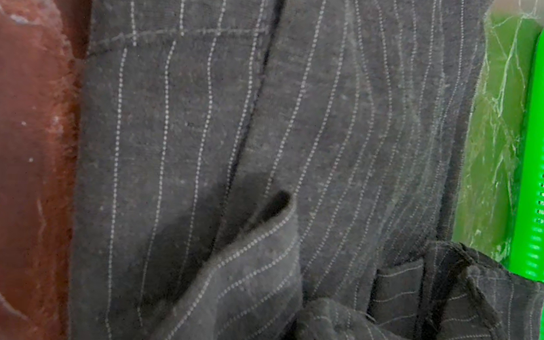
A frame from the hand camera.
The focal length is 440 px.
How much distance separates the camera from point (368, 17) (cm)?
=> Point (368, 17) sits about 16.5 cm away.
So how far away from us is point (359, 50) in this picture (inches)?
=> The depth is 6.2 in.
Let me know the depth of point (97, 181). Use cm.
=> It's about 10.0 cm away.
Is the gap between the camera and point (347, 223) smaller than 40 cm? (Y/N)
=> Y.
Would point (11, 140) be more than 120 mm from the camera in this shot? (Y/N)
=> N.
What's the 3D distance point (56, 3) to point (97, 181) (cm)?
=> About 4.1 cm apart.
